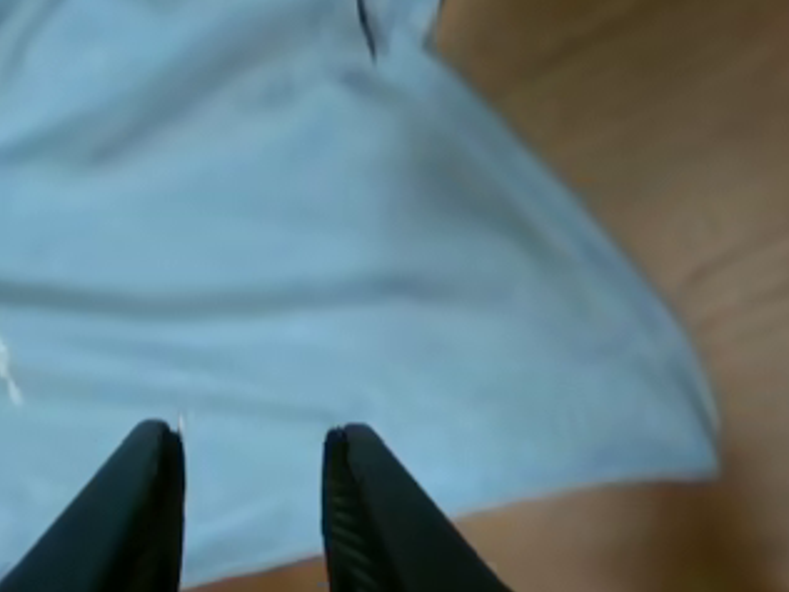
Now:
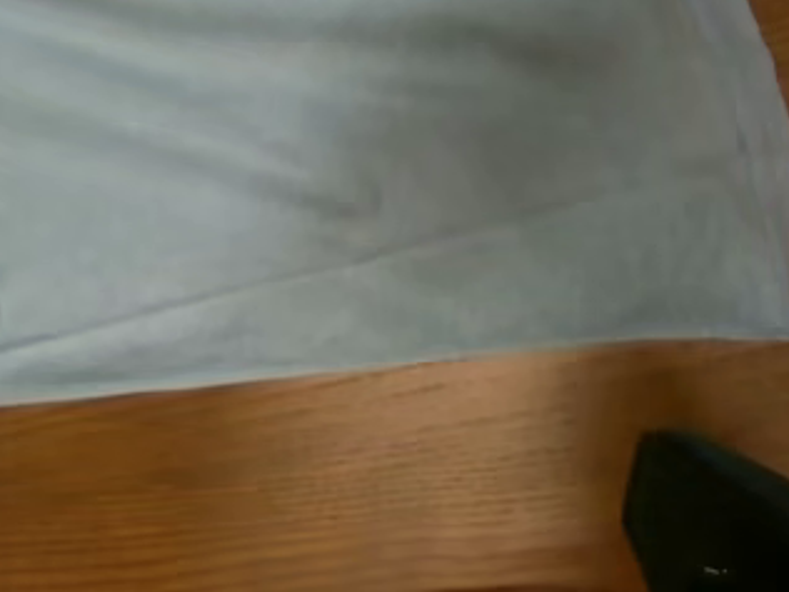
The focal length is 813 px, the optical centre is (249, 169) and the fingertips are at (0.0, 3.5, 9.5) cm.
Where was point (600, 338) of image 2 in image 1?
[570, 485]
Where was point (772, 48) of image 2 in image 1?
[630, 254]
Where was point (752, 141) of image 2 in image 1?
[640, 322]
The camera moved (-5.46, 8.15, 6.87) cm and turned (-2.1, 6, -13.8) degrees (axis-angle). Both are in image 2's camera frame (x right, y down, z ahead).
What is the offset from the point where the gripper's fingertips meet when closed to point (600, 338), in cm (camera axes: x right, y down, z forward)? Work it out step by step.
Same point in image 1: (570, 485)
Lens distortion: small
With the camera's turn undone = (570, 485) rotated by (2.1, -6, 13.8) degrees = (396, 497)
Disparity in x = 396 − 600 = -204 px
Pixels from centre = 396 − 249 = 147 px
Depth = (focal length × move right − pixels from centre × move ahead) ÷ disparity = (813 × (-5.46) − 147 × 6.87) ÷ (-204) = (-4438.98 − 1009.89) ÷ (-204) = -5448.87 ÷ (-204) = 26.7 cm
Right of the camera = (x − centre x) × depth ÷ focal length = (600 − 249) × 26.7 ÷ 813 = 11.5 cm
Down from the camera = (y − centre y) × depth ÷ focal length = (338 − 169) × 26.7 ÷ 813 = 5.6 cm
Offset = (right, down, depth) − fingertips = (11.5, 5.6, 26.7) − (0.0, 3.5, 9.5) = (11.5, 2.1, 17.2) cm
Between the fingers? no
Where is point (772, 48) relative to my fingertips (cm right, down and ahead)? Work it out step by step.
Same point in image 1: (630, 254)
Lens distortion: small
With the camera's turn undone = (630, 254) rotated by (2.1, -6, 13.8) degrees = (504, 296)
Disparity in x = 504 − 772 = -268 px
Pixels from centre = 504 − 249 = 255 px
Depth = (focal length × move right − pixels from centre × move ahead) ÷ disparity = (813 × (-5.46) − 255 × 6.87) ÷ (-268) = (-4438.98 − 1751.85) ÷ (-268) = -6190.83 ÷ (-268) = 23.1 cm
Right of the camera ≈ 15.0 cm
Down from the camera ≈ -3.5 cm
Offset = (right, down, depth) − fingertips = (15.0, -3.5, 23.1) − (0.0, 3.5, 9.5) = (15.0, -7.0, 13.6) cm
Between the fingers? no
